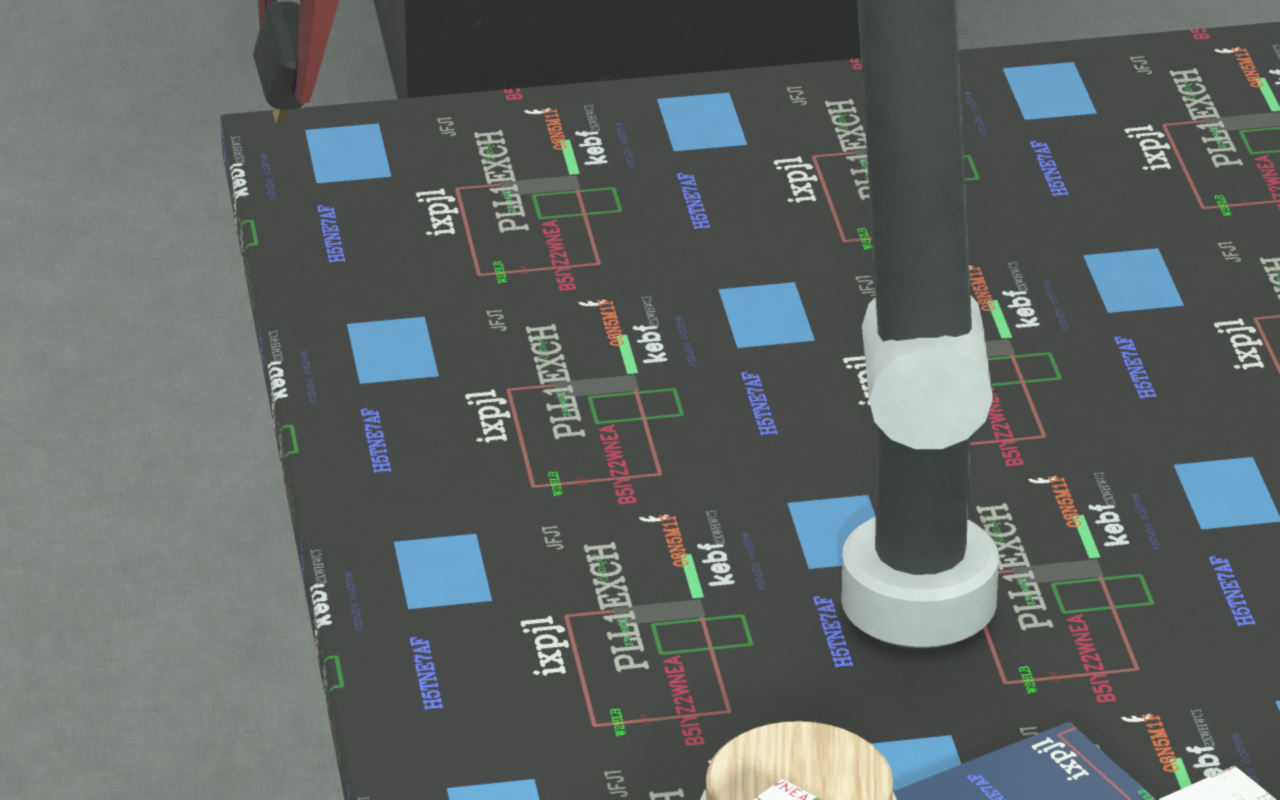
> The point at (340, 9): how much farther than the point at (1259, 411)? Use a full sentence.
With the point at (1259, 411) set to zero depth, the point at (340, 9) sits at 7.1 ft.
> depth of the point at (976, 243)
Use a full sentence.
From the lens, the point at (976, 243) is about 9.4 ft away.
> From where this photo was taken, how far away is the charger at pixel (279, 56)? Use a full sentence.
The photo places the charger at pixel (279, 56) at a depth of 7.8 ft.
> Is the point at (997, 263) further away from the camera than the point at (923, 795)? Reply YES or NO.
YES.
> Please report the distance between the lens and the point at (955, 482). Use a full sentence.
Relative to the camera, the point at (955, 482) sits at a depth of 8.3 ft.
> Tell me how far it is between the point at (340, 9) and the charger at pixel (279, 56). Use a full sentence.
The estimated distance from the charger at pixel (279, 56) to the point at (340, 9) is 8.3 ft.
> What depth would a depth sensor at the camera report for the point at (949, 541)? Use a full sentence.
Seen from the camera, the point at (949, 541) lies at a depth of 8.3 ft.
